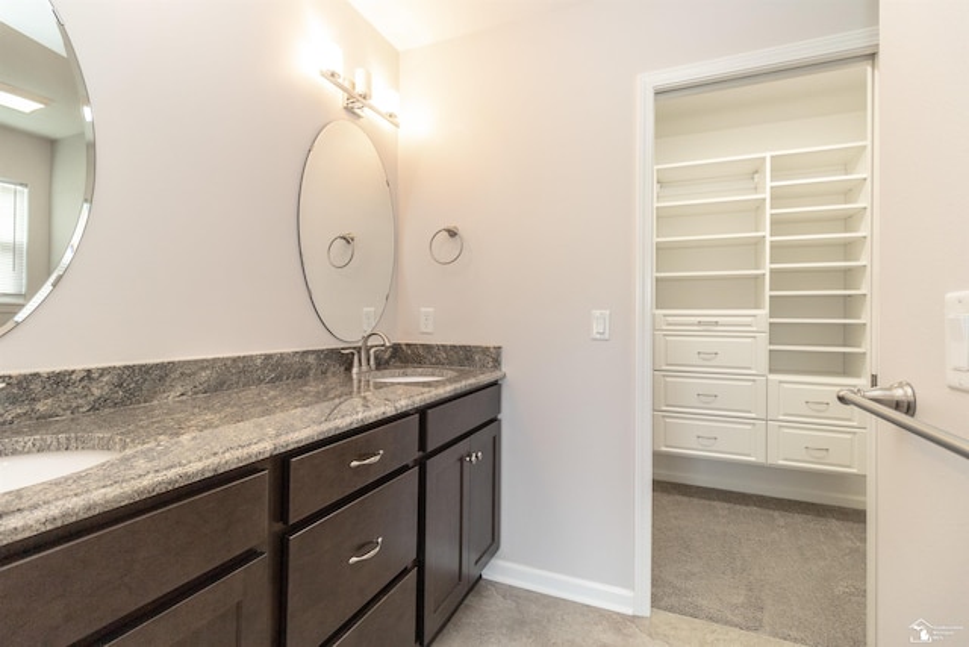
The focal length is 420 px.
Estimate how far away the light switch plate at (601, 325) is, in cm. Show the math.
Opposite edges: (600, 309), (600, 340)
True span ≈ 12.6 cm
Span in pixels = 340 − 309 = 31 px
Depth = focal length × true span / span in pixels = 420 × 12.6 / 31 = 170.7 cm
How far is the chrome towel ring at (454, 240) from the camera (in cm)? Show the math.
Opposite edges: (446, 225), (446, 265)
True span ≈ 19.4 cm
Span in pixels = 265 − 225 = 40 px
Depth = focal length × true span / span in pixels = 420 × 19.4 / 40 = 203.7 cm
